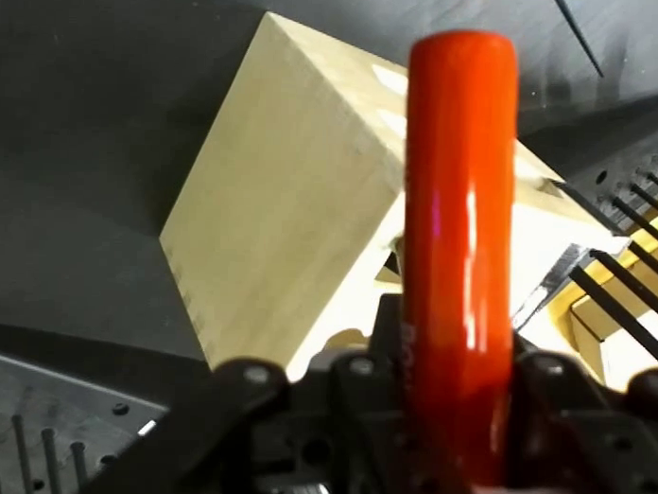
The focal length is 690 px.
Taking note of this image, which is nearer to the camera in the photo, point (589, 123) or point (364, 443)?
point (364, 443)

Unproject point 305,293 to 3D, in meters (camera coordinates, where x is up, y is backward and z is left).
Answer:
(-0.018, -0.270, 0.009)

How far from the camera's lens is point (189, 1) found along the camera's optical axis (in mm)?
310

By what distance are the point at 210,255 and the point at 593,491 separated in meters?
0.264

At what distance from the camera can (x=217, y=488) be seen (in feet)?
0.325

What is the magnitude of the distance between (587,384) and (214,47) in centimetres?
25.7

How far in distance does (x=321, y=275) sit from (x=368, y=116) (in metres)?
0.062

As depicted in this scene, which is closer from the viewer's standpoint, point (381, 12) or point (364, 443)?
point (364, 443)

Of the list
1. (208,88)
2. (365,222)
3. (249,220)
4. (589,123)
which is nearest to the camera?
(365,222)

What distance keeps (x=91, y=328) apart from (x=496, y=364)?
1.096ft

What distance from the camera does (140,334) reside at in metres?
0.431

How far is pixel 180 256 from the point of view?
1.200ft

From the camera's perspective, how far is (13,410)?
39.2cm

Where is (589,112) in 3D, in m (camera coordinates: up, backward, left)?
(0.090, -0.472, -0.173)

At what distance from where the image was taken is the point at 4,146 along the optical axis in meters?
0.315

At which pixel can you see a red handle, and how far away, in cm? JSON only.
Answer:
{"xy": [459, 250], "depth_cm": 12.2}

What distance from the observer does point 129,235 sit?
14.90 inches

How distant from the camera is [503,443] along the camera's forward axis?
0.419 feet
